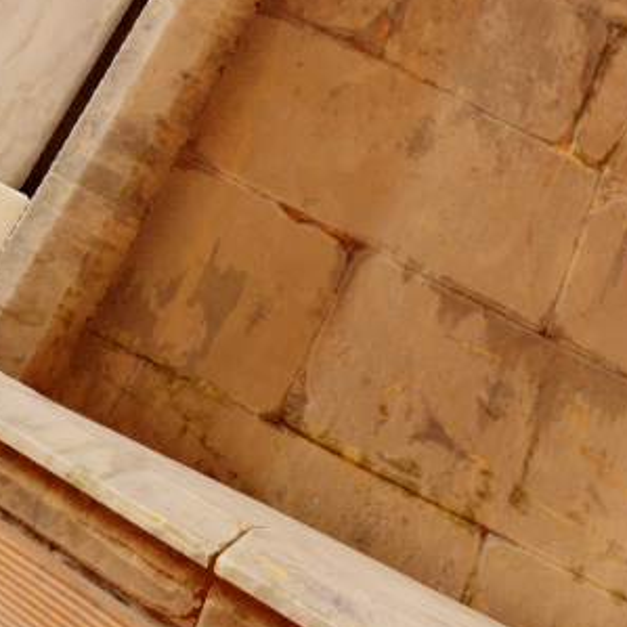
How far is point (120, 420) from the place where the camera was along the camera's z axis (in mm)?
2172

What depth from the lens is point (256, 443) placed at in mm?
2279

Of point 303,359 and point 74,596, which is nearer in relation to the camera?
point 74,596

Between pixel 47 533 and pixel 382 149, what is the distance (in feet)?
5.90

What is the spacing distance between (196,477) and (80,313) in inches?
23.9

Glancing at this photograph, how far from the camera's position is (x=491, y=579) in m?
2.45

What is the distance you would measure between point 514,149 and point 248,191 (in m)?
1.04

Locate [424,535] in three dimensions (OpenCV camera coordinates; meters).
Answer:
(0.34, 0.71, 2.40)

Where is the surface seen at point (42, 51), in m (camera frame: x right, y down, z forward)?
(-1.05, -1.02, 2.39)

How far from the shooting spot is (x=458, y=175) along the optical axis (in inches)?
100

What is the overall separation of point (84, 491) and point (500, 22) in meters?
2.39

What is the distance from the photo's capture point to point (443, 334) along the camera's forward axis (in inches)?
97.5

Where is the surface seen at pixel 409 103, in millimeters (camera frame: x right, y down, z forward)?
(355, -801, 2519)

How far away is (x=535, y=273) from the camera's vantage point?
258 centimetres

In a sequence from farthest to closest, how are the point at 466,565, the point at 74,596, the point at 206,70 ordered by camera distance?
the point at 466,565, the point at 206,70, the point at 74,596

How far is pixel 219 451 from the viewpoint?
88.4 inches

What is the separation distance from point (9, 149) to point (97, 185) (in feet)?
1.80

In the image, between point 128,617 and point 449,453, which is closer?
point 128,617

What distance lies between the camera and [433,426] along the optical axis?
244 cm

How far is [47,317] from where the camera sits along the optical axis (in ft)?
6.59

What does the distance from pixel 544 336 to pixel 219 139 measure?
1.36 metres

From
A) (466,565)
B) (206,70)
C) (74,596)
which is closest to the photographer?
(74,596)

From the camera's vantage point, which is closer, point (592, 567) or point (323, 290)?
point (323, 290)
